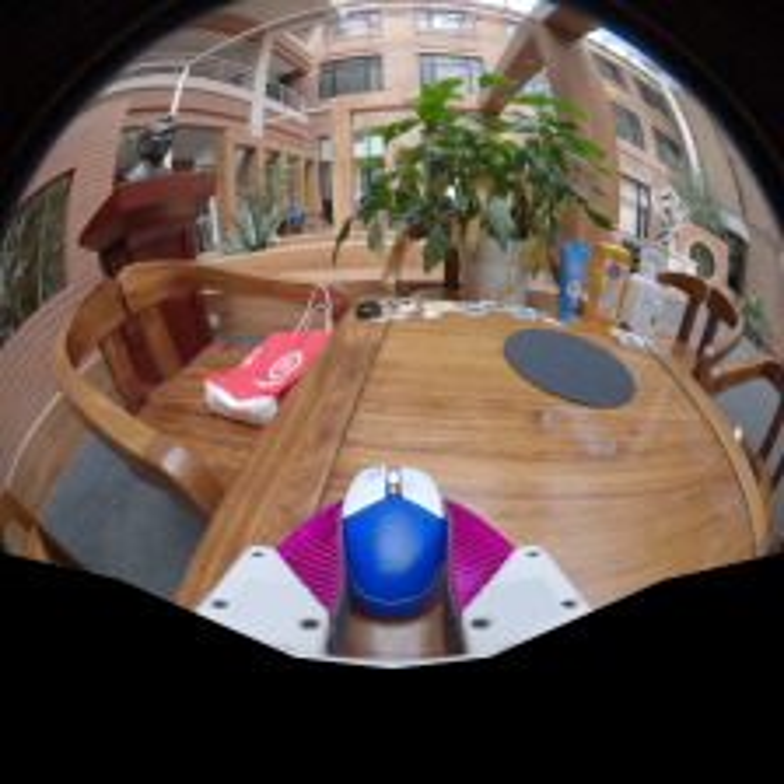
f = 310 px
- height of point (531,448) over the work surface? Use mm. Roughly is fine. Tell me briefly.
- Measured up from the work surface, point (531,448) is at 0 mm.
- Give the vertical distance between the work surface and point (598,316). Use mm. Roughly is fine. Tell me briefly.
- Relative to the work surface, the height of point (598,316) is 22 mm.
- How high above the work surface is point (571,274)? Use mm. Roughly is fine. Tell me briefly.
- Measured up from the work surface, point (571,274) is at 96 mm.
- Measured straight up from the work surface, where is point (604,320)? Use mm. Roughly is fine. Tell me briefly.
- Measured up from the work surface, point (604,320) is at 20 mm.
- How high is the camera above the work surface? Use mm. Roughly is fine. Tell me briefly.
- The camera is 195 mm above the work surface.
